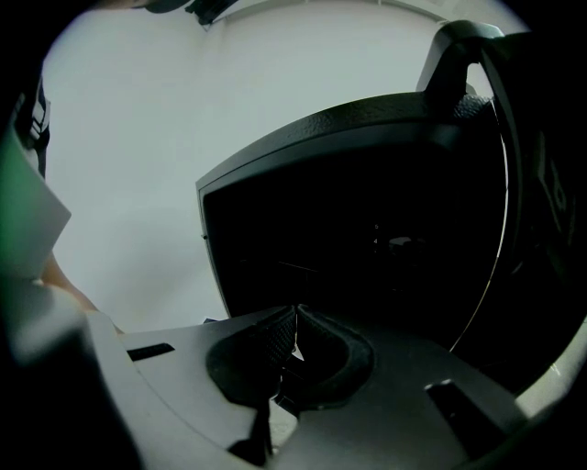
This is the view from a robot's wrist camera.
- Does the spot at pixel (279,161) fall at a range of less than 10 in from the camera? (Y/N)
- Y
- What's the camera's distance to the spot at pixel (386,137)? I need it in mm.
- 61 mm
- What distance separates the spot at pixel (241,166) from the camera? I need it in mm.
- 143 mm
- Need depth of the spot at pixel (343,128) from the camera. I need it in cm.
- 7.3 cm
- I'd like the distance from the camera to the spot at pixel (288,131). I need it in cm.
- 9.8 cm
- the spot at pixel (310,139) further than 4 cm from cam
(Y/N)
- Y
